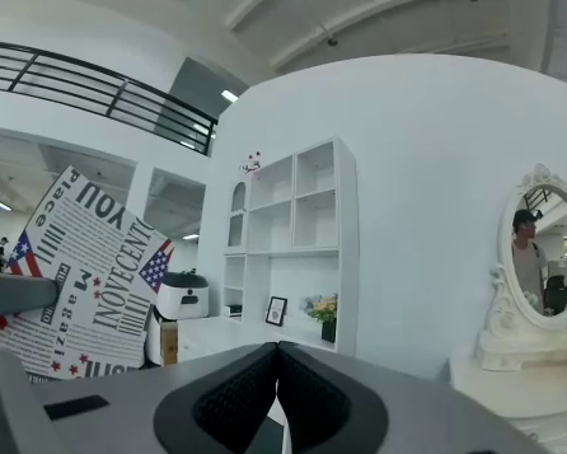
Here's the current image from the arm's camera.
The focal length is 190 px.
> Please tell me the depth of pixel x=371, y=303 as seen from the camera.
935 millimetres.
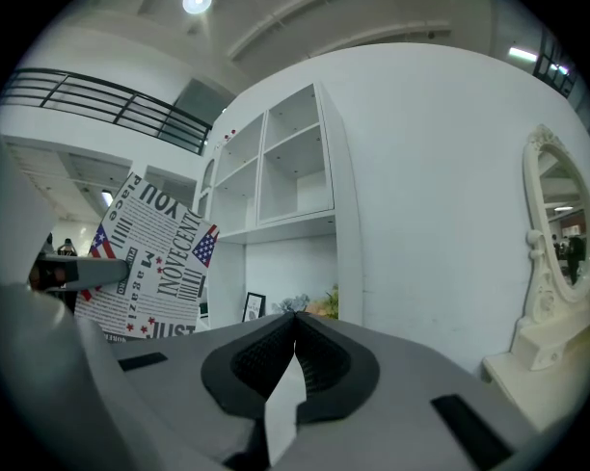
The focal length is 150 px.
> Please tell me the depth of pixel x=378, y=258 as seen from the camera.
480 millimetres.
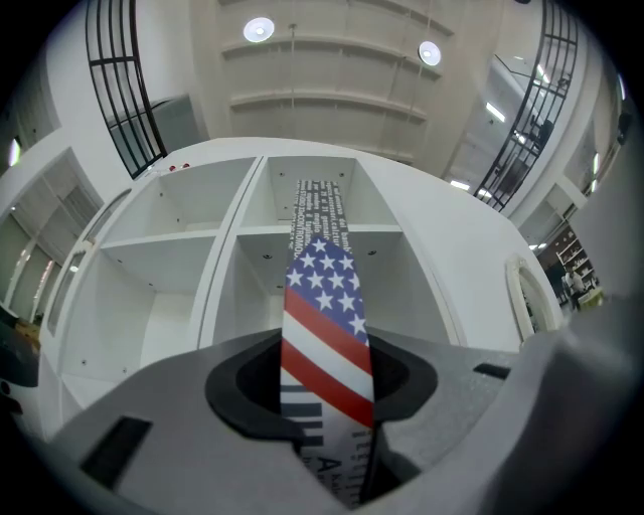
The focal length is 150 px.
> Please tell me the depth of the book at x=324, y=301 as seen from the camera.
95 millimetres.
